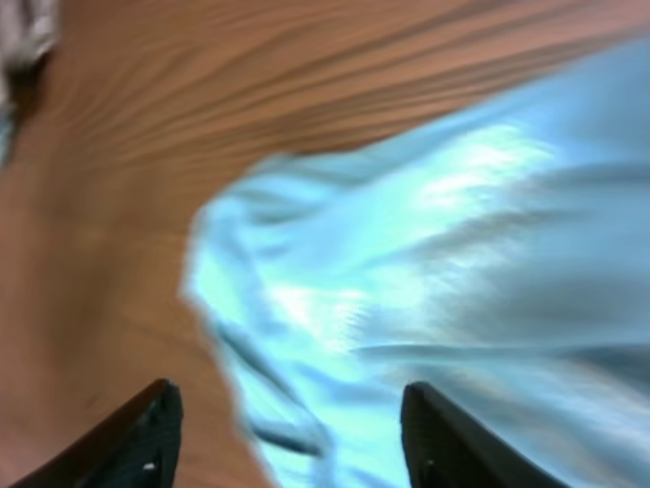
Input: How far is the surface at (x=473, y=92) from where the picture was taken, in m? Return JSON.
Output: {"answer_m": 0.181}
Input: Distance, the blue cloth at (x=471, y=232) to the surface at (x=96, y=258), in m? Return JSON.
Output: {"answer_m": 0.302}
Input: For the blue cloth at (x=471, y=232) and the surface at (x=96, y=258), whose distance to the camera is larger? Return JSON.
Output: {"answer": "surface at (x=96, y=258)"}
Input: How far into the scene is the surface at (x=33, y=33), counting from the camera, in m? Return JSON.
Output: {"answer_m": 0.311}
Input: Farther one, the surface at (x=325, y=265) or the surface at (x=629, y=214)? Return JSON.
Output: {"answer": "surface at (x=325, y=265)"}
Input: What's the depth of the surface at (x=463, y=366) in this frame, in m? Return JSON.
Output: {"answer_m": 0.200}
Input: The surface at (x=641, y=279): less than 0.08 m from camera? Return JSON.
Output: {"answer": false}
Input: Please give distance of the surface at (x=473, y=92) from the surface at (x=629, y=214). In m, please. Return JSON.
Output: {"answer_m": 0.072}
